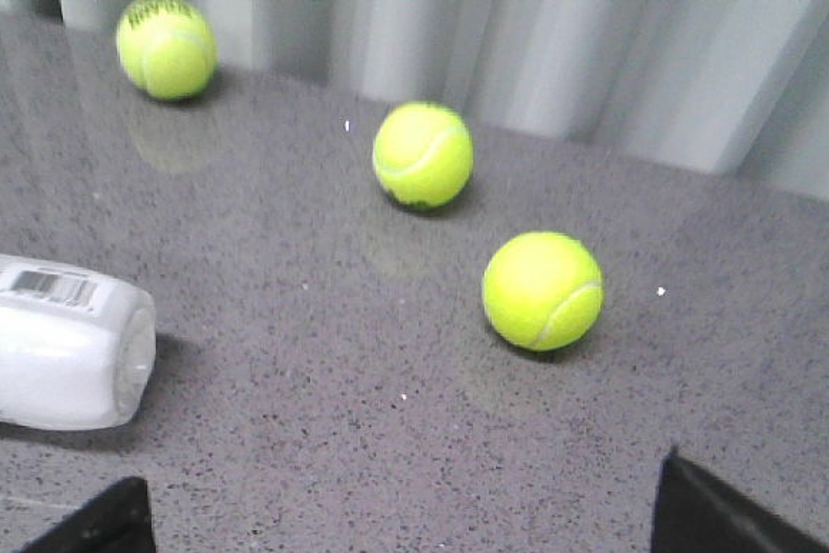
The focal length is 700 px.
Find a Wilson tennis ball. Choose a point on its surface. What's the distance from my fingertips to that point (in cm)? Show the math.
Where the fingertips would meet: pixel (409, 519), depth ≈ 11.7 cm
Wilson tennis ball: pixel (165, 42), depth ≈ 48.8 cm
Ahead = object depth - fingertip depth = 48.8 - 11.7 = 37.1 cm
Right of the fingertips ≈ -15.9 cm
Down from the fingertips ≈ -22.7 cm
Straight-line distance = √(ahead² + right² + down²) = √(37.1² + (-15.9)² + (-22.7)²) = 46.3 cm
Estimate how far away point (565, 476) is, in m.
0.355
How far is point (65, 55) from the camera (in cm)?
56.1
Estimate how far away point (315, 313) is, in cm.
40.7
